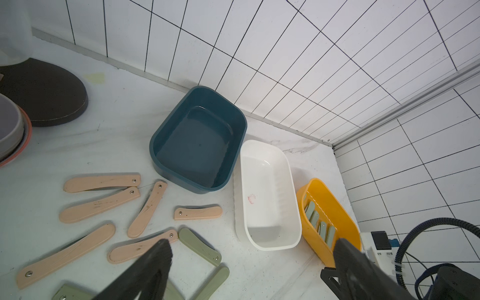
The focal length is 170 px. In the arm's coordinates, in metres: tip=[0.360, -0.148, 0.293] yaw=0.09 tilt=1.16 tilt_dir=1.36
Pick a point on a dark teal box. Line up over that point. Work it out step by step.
Dark teal box: at (160, 135)
Where the gripper would land: (157, 263)
Offset right in the picture ≈ -0.059 m
Offset up in the picture ≈ 0.195 m
Picture right, in the arm's axes = (cos(yaw), sin(yaw)) = (cos(0.09), sin(0.09)) = (0.996, 0.090)
Picture up, in the arm's axes = (-sin(yaw), cos(yaw)) = (-0.090, 0.996)
Move = offset right × picture right + offset up × picture up = -0.059 × (0.996, 0.090) + 0.195 × (-0.090, 0.996) = (-0.076, 0.189) m
Goal = tip + move = (0.360, -0.148) + (-0.076, 0.189) = (0.284, 0.041) m
Distance to move = √((-0.076)² + 0.189²) = 0.204 m
Lined up before the move (within 0.02 m)? 0.204 ≥ 0.02, so no
